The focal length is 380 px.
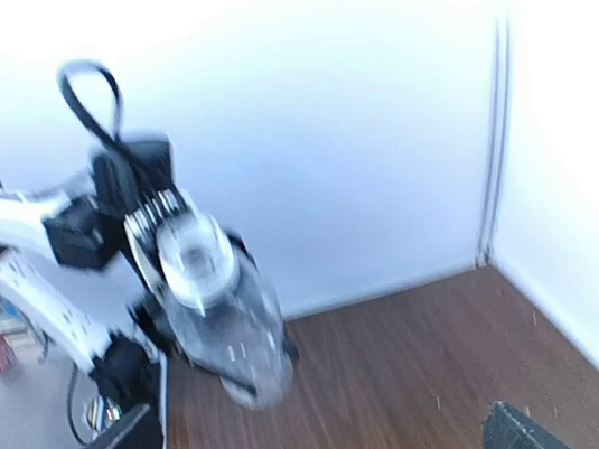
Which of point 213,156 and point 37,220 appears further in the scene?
point 213,156

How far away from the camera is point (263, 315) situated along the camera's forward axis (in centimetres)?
17.7

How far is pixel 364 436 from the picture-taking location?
1.557 feet

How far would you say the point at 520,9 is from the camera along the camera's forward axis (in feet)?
1.76

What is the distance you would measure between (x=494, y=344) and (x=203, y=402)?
50.3 centimetres

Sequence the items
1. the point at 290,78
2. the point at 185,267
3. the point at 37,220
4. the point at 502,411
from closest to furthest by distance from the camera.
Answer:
the point at 502,411 < the point at 185,267 < the point at 37,220 < the point at 290,78

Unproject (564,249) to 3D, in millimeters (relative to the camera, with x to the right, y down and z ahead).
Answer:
(483, 43, 574)

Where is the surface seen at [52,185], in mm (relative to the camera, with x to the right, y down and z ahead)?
(-421, -67, 550)

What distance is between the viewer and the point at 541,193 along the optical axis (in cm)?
61.4

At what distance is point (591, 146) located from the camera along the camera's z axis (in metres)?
0.47

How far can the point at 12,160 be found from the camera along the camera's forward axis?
512 mm

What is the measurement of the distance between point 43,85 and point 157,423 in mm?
593

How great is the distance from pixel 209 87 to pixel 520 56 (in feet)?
1.83

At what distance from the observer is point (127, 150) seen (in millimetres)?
272

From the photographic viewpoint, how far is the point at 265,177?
635mm

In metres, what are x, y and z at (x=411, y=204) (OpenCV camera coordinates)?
(0.220, -0.040, 0.727)

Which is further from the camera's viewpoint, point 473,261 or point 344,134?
point 473,261

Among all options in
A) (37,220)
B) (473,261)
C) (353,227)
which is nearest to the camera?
(37,220)

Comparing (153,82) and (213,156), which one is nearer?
(153,82)

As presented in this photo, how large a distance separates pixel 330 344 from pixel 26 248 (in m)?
0.50

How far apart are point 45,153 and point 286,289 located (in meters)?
0.52

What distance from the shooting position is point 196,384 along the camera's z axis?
587 millimetres

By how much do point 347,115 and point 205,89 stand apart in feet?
0.78
